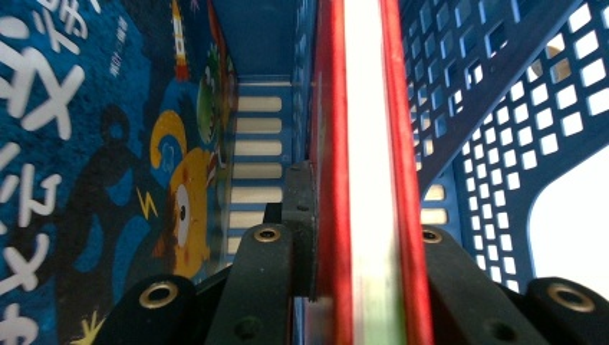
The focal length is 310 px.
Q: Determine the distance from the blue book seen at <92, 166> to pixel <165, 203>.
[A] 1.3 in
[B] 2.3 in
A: [B] 2.3 in
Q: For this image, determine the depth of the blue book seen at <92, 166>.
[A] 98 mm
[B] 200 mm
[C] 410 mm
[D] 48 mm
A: [A] 98 mm
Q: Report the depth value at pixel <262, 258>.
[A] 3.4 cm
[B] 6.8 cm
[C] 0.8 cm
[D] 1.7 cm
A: [B] 6.8 cm
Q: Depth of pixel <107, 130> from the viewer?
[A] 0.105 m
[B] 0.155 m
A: [A] 0.105 m
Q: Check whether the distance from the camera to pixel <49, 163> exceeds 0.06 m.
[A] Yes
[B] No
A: [A] Yes
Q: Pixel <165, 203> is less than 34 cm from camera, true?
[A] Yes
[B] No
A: [A] Yes
